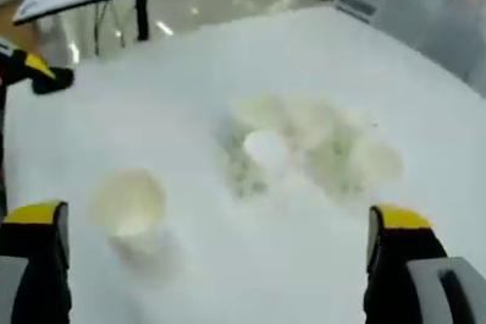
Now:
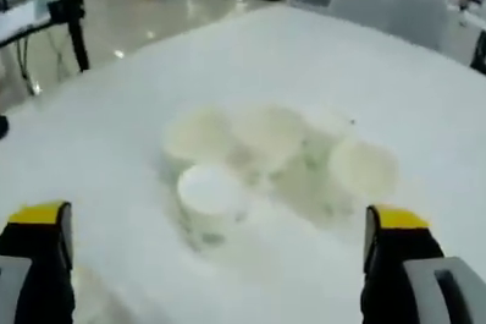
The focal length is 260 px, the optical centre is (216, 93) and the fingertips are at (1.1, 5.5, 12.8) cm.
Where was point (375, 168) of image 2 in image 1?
[388, 163]
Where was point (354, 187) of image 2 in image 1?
[369, 174]
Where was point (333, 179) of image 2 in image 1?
[353, 163]
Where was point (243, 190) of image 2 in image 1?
[290, 153]
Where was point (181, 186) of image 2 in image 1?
[247, 145]
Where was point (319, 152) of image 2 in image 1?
[345, 141]
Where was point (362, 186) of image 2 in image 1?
[374, 171]
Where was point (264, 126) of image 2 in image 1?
[307, 113]
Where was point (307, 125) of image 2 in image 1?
[339, 119]
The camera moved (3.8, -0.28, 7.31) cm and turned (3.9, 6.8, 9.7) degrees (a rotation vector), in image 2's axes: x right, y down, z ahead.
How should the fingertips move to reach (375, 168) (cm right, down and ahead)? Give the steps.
In image 1: (388, 163)
Lens distortion: too large to triangulate
Estimated depth ~ 19.8 cm
Right of the camera ~ 14.5 cm
Down from the camera ~ 6.8 cm
Offset = (right, down, depth) - fingertips = (14.5, 6.8, 19.8) - (1.1, 5.5, 12.8) = (13.4, 1.3, 7.0) cm
If I closed now, would that point be between the fingertips? no
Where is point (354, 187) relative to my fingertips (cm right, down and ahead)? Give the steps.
In image 1: (369, 174)
Lens distortion: too large to triangulate
Estimated depth ~ 18.8 cm
Right of the camera ~ 11.8 cm
Down from the camera ~ 8.0 cm
Offset = (right, down, depth) - fingertips = (11.8, 8.0, 18.8) - (1.1, 5.5, 12.8) = (10.7, 2.5, 6.0) cm
If I closed now, would that point be between the fingertips? no
